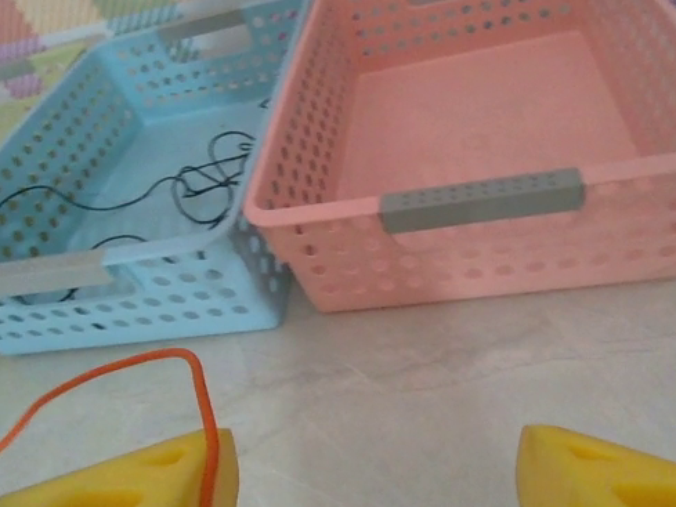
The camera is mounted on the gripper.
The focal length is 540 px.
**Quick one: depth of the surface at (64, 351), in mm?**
346 millimetres from the camera.

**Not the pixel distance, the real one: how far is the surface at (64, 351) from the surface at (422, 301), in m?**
roughly 0.227 metres

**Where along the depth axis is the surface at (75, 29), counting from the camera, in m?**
The surface at (75, 29) sits about 0.582 metres away.

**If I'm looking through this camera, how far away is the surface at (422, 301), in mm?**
282 millimetres.

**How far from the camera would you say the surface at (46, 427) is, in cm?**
About 30.7 centimetres from the camera.

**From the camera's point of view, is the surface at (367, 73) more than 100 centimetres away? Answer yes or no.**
no

